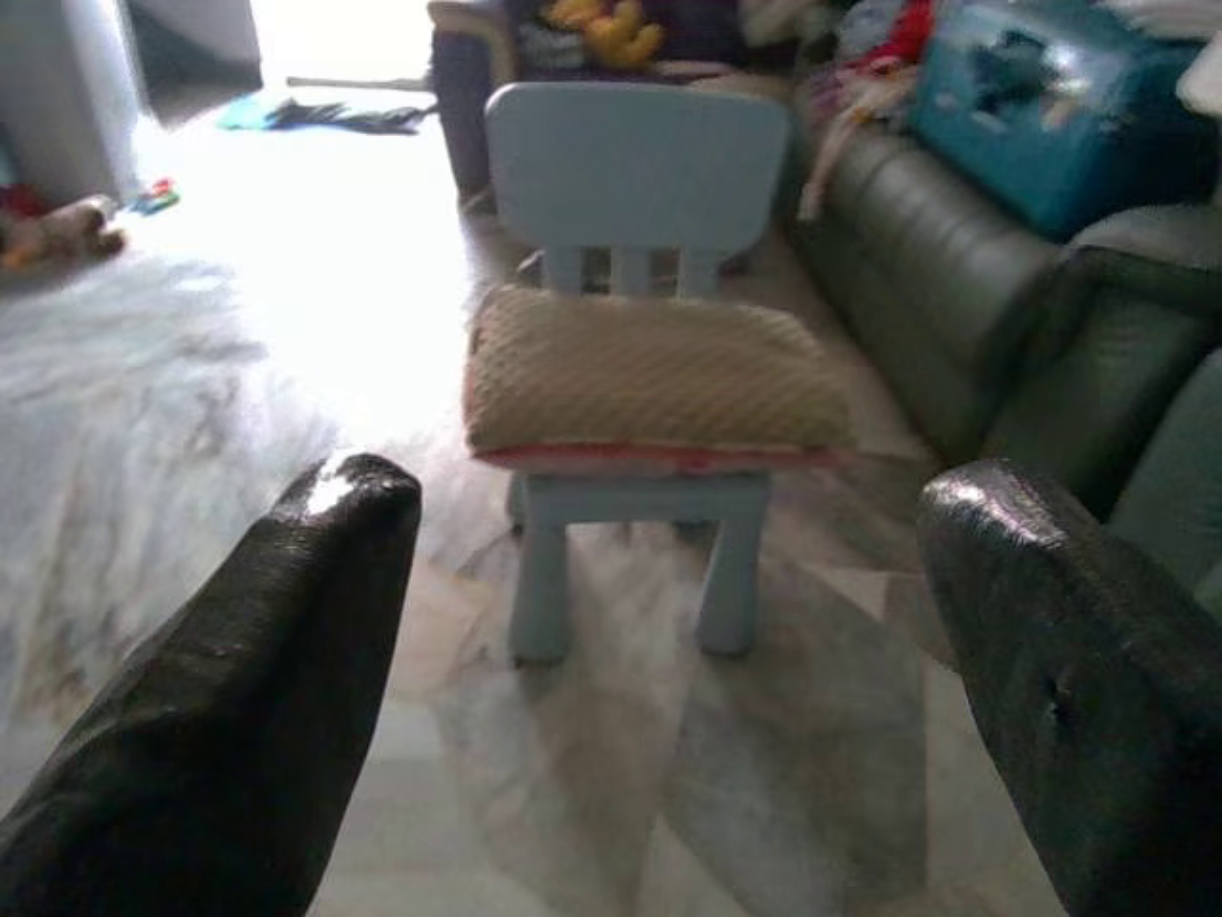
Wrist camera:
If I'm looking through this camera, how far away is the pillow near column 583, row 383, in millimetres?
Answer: 857 millimetres
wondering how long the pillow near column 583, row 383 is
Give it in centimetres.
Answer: 43 centimetres
